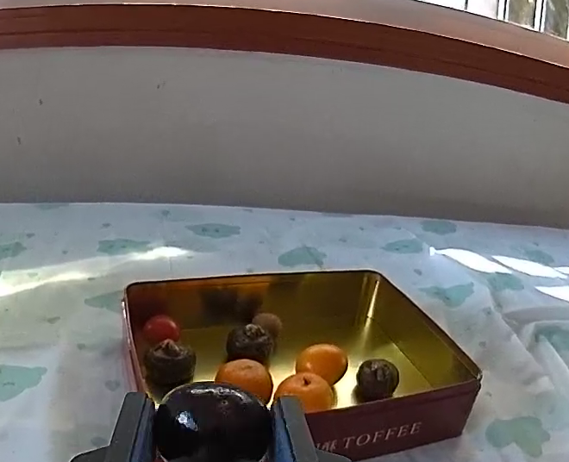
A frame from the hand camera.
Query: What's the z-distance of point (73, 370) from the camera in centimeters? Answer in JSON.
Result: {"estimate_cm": 36.9}
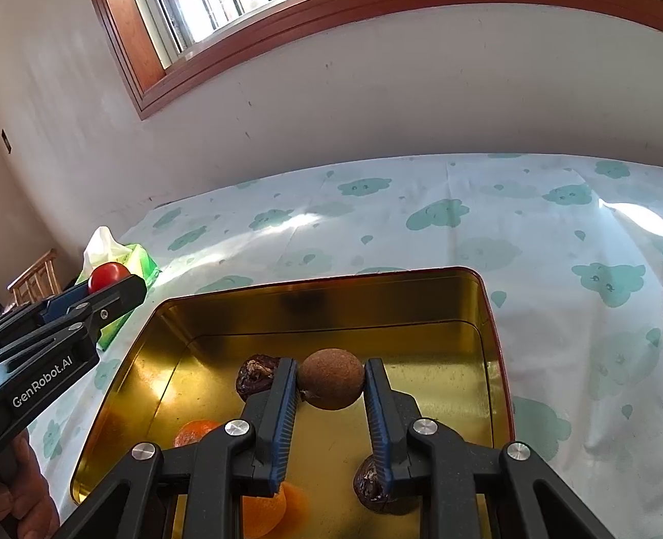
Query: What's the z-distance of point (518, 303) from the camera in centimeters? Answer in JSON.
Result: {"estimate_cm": 18.7}
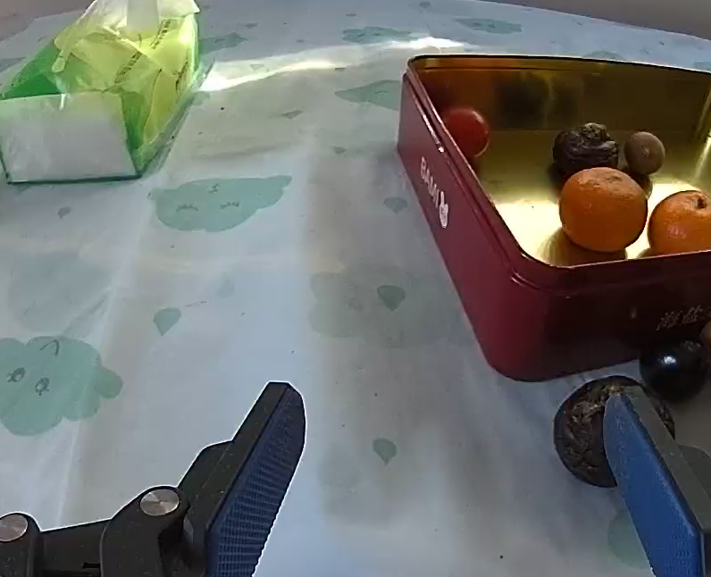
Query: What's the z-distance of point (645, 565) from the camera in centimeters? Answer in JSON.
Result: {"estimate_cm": 12.9}
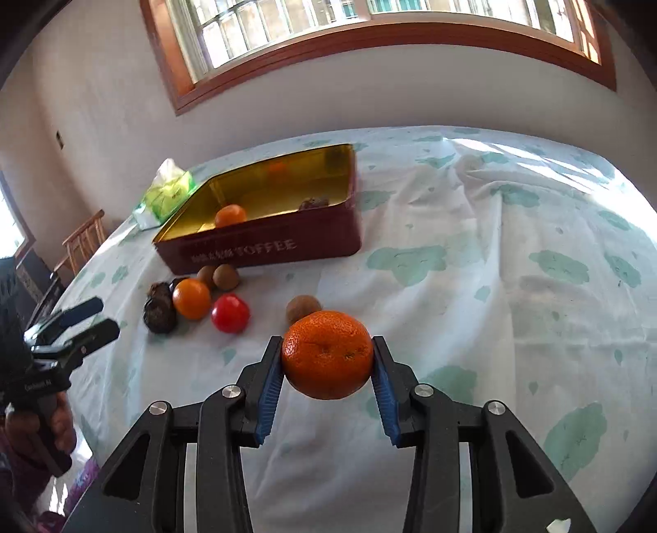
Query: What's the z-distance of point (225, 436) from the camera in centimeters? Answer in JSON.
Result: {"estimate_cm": 5.7}
